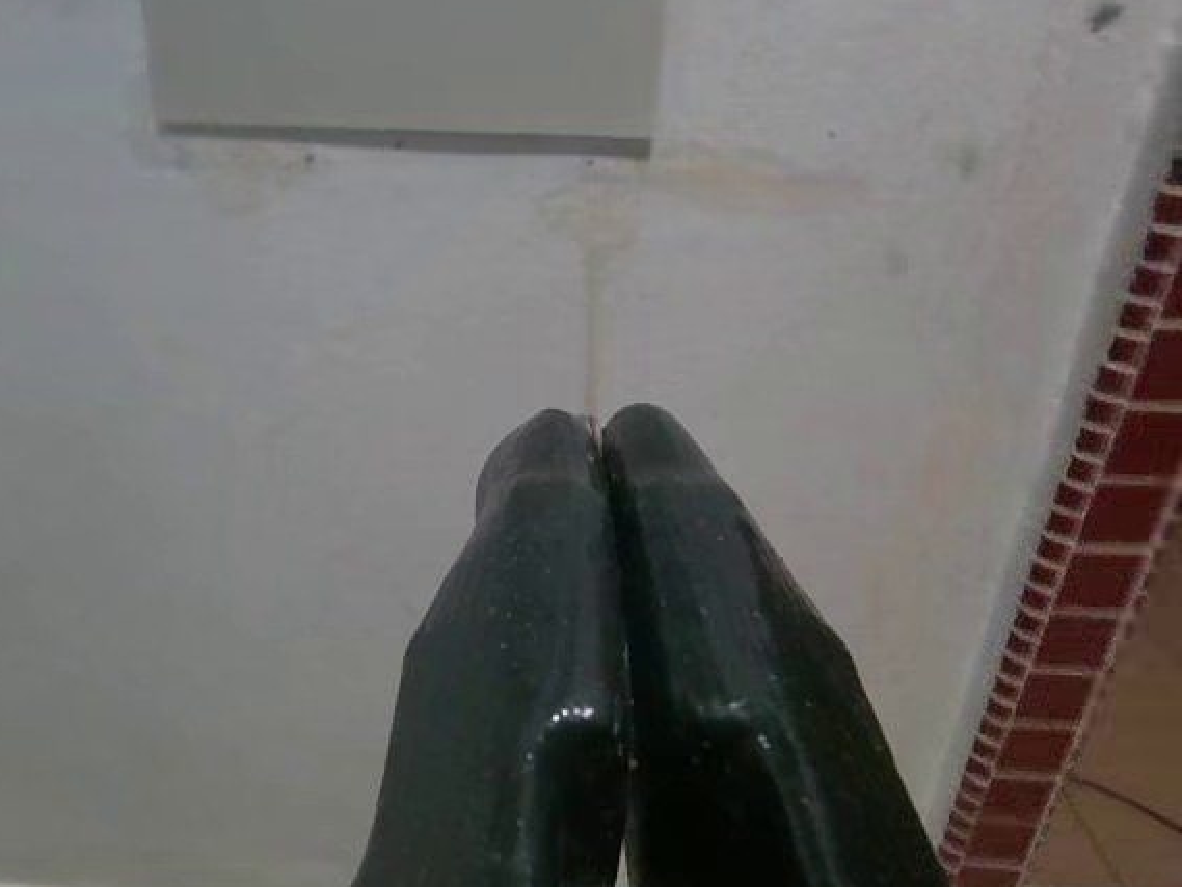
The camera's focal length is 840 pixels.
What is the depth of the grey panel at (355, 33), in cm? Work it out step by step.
Physical span ≈ 28.0 cm
Opposite edges: (146, 33), (661, 33)
Apparent span = 661 − 146 = 515 px
Distance from the camera = focal length × physical span / apparent span = 840 × 28.0 / 515 = 45.7 cm
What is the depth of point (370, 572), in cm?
58.7
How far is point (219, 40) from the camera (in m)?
0.45
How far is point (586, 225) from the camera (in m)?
0.47
